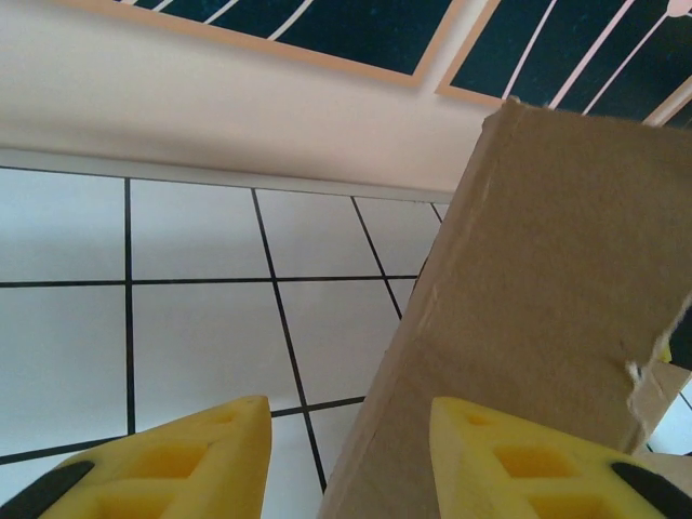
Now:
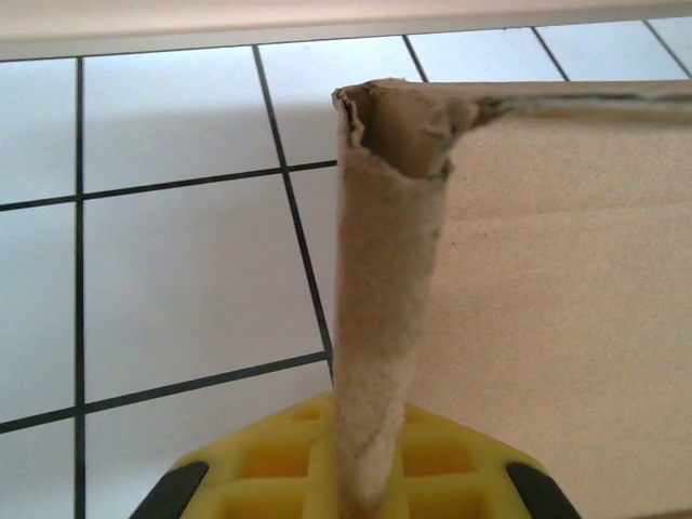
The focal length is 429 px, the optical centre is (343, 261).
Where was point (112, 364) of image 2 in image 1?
[154, 405]
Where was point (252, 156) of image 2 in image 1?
[250, 267]
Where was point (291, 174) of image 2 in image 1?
[279, 283]
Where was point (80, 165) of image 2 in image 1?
[128, 259]
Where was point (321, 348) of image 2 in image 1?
[299, 404]
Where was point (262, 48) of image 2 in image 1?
[258, 191]
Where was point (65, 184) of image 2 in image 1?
[117, 271]
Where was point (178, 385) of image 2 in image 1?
hidden
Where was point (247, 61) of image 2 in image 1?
[247, 198]
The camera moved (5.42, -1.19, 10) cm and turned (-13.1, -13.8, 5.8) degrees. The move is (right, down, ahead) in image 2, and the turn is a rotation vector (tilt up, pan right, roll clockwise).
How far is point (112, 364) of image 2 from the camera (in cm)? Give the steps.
In image 1: (154, 405)
Lens distortion: small
Corrected for the turn = (154, 405) rotated by (13.1, 13.8, -5.8) degrees = (283, 307)
Parallax in x = 283 - 112 = 171 px
Pixels from centre = 283 - 343 = -60 px
Depth = (focal length · move right - pixels from centre · move ahead) / parallax = (429 · 5.42 - (-60) · 10) / 171 = (2325.18 - (-600)) / 171 = 2925.18 / 171 = 17.1 cm
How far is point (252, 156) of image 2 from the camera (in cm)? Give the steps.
In image 1: (250, 267)
Lens distortion: small
Corrected for the turn = (250, 267) rotated by (13.1, 13.8, -5.8) degrees = (350, 172)
Parallax in x = 350 - 252 = 98 px
Pixels from centre = 350 - 343 = 7 px
Depth = (focal length · move right - pixels from centre · move ahead) / parallax = (429 · 5.42 - 7 · 10) / 98 = (2325.18 - 70) / 98 = 2255.18 / 98 = 23.0 cm
